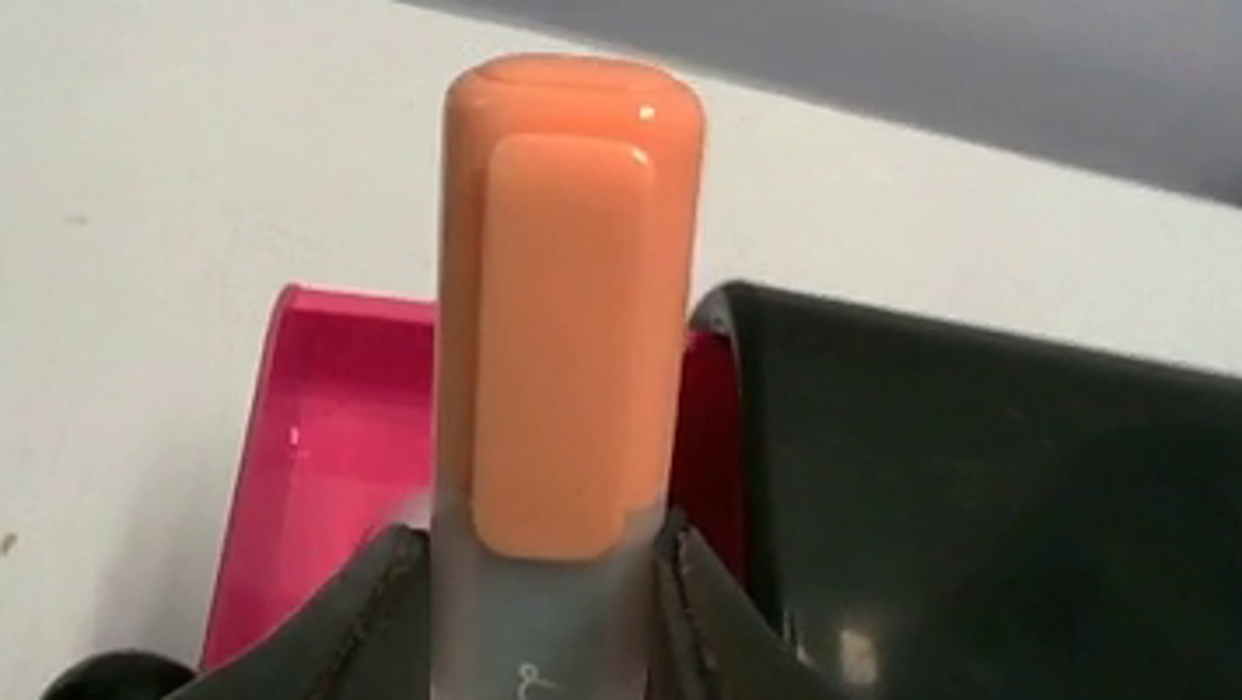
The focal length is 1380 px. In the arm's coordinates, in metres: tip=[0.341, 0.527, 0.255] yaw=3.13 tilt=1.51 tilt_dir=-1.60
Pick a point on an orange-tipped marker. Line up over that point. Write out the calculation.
Orange-tipped marker: pixel (568, 323)
Spot straight below the gripper: (541, 561)
Error right in the image ≈ -0.005 m
Error up in the image ≈ 0.006 m
Image right, in the arm's axes = (cos(yaw), sin(yaw)) = (cos(3.13), sin(3.13)) = (-1.000, 0.012)
Image up, in the arm's axes = (-sin(yaw), cos(yaw)) = (-0.012, -1.000)
Move = error right × image right + error up × image up = -0.005 × (-1.000, 0.012) + 0.006 × (-0.012, -1.000) = (0.005, -0.006) m
New position = tip + move = (0.341, 0.527) + (0.005, -0.006) = (0.346, 0.521) m
Distance to move = √(0.005² + (-0.006)²) = 0.008 m
Lined up before the move (within 0.02 m)? 0.008 < 0.02, so yes
